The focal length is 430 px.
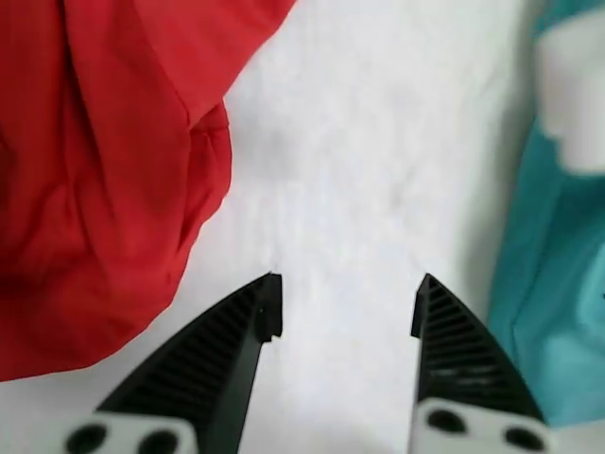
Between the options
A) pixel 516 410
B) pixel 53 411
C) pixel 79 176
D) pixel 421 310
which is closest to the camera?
pixel 516 410

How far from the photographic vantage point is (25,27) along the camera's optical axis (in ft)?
0.434

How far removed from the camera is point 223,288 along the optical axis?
18.8 cm

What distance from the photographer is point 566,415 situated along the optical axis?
0.184 meters

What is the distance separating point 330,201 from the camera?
6.79 inches

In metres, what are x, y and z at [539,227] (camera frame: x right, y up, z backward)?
(0.090, 0.000, -0.163)

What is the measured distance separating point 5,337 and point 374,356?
0.507 feet

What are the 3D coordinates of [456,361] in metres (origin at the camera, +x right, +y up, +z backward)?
(0.033, -0.029, -0.092)

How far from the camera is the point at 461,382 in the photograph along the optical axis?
0.282 feet

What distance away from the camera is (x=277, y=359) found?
203 mm

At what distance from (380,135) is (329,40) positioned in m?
0.039

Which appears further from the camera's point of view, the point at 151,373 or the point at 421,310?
the point at 421,310

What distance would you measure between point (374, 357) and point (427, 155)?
98 mm

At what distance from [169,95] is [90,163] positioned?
46 millimetres

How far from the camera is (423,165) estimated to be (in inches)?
6.56

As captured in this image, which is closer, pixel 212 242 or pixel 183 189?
pixel 183 189

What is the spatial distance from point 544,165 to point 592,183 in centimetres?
1.7

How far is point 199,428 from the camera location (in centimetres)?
7.8

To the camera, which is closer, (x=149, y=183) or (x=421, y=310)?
(x=421, y=310)

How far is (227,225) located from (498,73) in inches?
4.62

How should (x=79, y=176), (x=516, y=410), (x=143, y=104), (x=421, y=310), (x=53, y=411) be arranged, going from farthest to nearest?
1. (x=53, y=411)
2. (x=79, y=176)
3. (x=143, y=104)
4. (x=421, y=310)
5. (x=516, y=410)

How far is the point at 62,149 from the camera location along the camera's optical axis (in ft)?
0.511

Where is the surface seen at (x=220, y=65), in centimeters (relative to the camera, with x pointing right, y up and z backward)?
(-2.6, 5.2, -14.0)
